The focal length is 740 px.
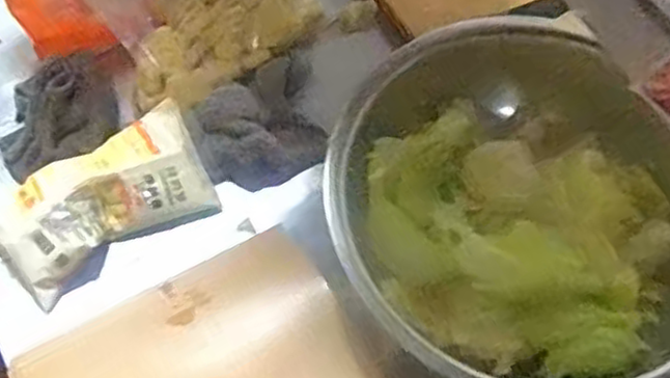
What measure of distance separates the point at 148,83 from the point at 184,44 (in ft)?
0.19

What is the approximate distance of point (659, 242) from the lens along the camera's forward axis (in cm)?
76.2

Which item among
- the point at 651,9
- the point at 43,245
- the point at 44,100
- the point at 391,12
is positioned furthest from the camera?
the point at 391,12

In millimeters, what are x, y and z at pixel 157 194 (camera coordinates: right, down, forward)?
(-185, 6, 759)

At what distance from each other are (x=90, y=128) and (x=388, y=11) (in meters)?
0.41

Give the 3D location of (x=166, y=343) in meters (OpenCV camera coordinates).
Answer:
(-0.168, 0.153, 0.719)

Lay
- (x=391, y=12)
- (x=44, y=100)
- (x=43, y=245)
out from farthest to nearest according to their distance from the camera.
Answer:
(x=391, y=12) > (x=44, y=100) > (x=43, y=245)

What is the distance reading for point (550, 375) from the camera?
0.69 meters

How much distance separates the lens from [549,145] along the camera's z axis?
81.0cm

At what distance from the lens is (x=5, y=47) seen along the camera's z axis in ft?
2.80

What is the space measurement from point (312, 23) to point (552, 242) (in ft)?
1.19

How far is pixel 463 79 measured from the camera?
0.83 m

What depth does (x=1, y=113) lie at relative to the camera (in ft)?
2.64

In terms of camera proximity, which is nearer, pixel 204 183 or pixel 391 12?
pixel 204 183

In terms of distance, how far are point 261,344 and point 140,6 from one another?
0.40 meters

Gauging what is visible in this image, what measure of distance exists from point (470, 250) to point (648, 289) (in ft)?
0.62

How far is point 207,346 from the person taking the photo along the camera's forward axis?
72.6 cm

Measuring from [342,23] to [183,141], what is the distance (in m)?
0.27

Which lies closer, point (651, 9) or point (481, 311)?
point (651, 9)

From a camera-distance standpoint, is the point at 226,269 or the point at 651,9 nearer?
the point at 651,9

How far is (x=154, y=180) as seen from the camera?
753mm

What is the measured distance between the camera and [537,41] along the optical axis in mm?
813

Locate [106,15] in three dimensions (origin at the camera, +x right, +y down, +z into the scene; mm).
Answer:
(-255, -193, 821)
